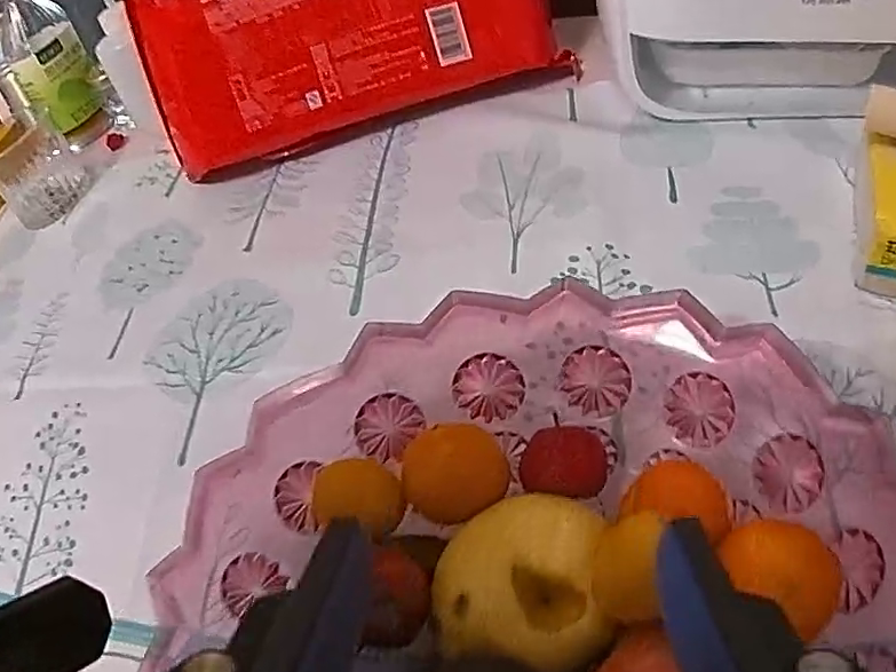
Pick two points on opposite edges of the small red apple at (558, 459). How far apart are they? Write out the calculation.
True size ≈ 3.4 cm
Edge pixels: (522, 454), (612, 467)
Size in the image = √((612 - 522)² + (467 - 454)²) = 91 px
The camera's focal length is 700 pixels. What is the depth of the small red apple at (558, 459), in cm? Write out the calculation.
Depth = focal length · true size / size in the image = 700 · 3.4 / 91 = 26.2 cm
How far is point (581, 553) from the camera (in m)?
0.22
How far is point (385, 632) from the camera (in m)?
0.21
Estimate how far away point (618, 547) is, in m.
0.20
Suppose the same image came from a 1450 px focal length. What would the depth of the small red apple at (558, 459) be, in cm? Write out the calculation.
Depth = focal length · true size / size in the image = 1450 · 3.4 / 91 = 54.2 cm
